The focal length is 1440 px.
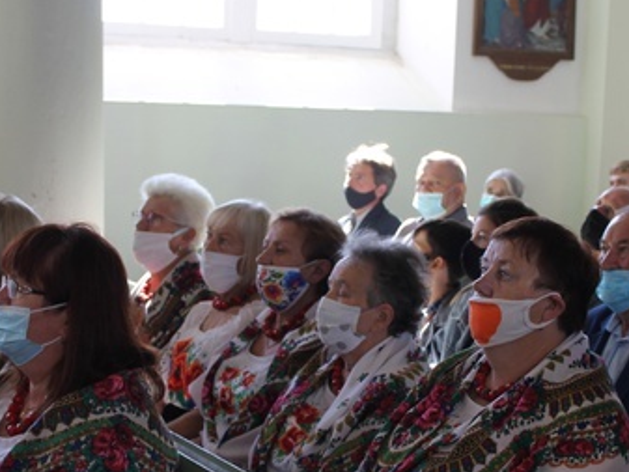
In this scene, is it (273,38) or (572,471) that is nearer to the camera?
(572,471)

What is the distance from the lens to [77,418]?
9.97 feet

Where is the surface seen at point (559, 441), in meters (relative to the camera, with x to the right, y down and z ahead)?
(0.52, 0.44, 3.03)

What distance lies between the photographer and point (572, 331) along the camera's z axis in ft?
10.9

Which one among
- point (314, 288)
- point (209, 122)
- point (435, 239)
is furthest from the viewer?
point (209, 122)

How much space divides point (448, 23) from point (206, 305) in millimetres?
6320

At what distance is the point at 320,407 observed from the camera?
389 cm

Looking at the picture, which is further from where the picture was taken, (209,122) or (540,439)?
(209,122)

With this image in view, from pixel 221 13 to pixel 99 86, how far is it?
5.10 m

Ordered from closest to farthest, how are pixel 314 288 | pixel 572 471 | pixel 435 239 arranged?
pixel 572 471 < pixel 314 288 < pixel 435 239

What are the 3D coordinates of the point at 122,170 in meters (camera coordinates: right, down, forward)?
(-1.31, -0.44, 9.85)

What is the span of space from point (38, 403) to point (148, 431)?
1.18 feet

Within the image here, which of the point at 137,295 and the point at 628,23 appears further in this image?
the point at 628,23

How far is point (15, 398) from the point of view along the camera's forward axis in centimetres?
343

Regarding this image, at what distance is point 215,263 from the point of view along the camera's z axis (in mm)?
4969

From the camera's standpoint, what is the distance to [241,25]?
36.4ft

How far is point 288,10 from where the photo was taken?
11.3m

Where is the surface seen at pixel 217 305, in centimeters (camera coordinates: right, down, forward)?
(-33, 24, 497)

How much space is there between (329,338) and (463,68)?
289 inches

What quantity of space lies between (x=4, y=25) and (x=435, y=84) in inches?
226

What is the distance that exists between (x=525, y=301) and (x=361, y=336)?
668 millimetres

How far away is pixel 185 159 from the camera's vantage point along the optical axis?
1006cm

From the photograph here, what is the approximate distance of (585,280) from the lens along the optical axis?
3349mm
